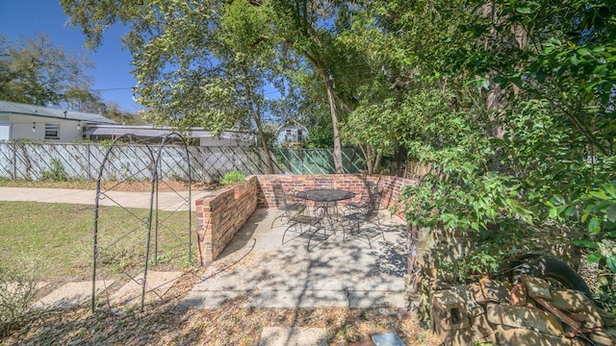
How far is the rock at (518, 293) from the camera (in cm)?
210.7
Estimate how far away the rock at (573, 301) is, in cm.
198.1
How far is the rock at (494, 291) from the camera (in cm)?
218.2
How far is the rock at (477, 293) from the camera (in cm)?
220.1
